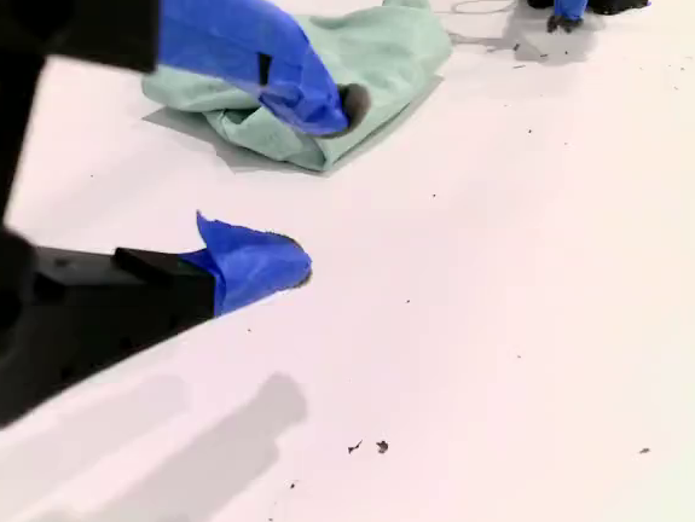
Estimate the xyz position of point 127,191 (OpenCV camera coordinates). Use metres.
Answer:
(-0.102, -0.036, 0.246)

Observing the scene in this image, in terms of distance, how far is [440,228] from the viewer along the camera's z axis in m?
0.225

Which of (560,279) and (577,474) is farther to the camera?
(560,279)

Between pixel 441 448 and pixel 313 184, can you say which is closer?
pixel 441 448

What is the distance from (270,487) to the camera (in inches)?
5.62

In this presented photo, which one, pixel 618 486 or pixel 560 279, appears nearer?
pixel 618 486

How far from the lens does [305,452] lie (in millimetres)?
150

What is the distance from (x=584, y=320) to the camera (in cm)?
18.4

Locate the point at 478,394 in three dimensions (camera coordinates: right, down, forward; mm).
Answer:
(41, 46, 163)

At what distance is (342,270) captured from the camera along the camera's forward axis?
206mm

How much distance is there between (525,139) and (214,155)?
0.171 meters

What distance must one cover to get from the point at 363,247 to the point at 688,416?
126mm

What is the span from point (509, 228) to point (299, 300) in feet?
0.326

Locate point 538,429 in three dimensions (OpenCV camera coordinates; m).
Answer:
(0.056, 0.055, 0.154)

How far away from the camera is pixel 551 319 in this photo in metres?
0.184

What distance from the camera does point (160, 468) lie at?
0.147 m

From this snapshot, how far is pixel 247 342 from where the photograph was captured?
0.179 meters

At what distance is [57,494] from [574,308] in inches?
6.74

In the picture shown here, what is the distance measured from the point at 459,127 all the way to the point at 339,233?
0.421ft

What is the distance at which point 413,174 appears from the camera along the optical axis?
10.25 inches

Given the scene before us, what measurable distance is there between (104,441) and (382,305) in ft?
0.322
